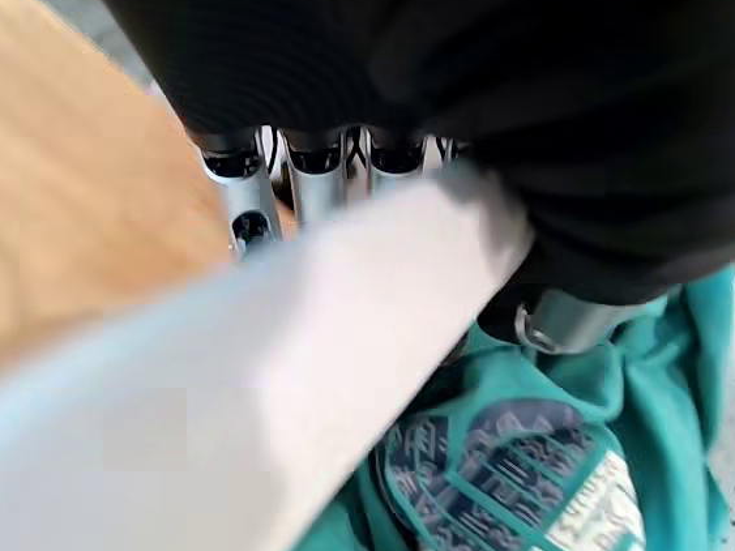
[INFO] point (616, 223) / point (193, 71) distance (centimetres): 6.9
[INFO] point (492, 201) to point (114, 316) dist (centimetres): 22.0
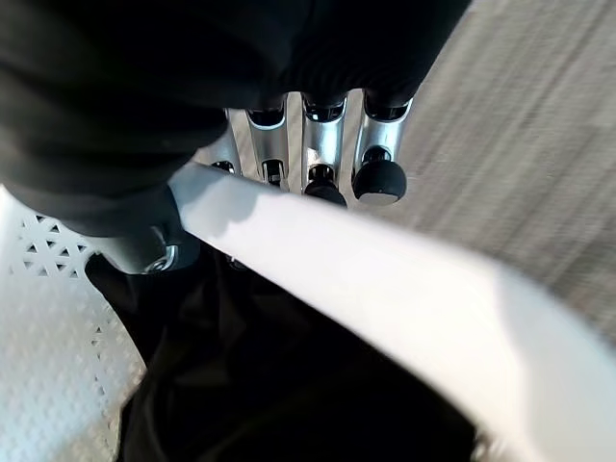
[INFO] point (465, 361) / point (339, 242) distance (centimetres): 3.5
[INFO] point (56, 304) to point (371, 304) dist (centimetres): 20.4
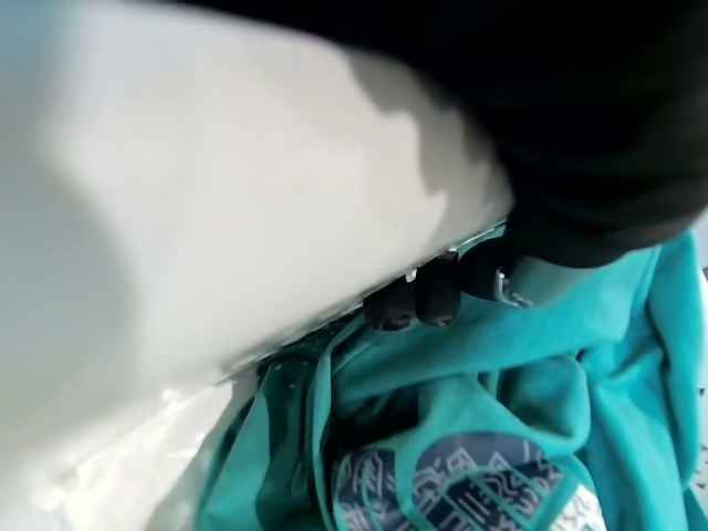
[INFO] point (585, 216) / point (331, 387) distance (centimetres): 9.9
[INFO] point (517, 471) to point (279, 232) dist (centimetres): 9.8
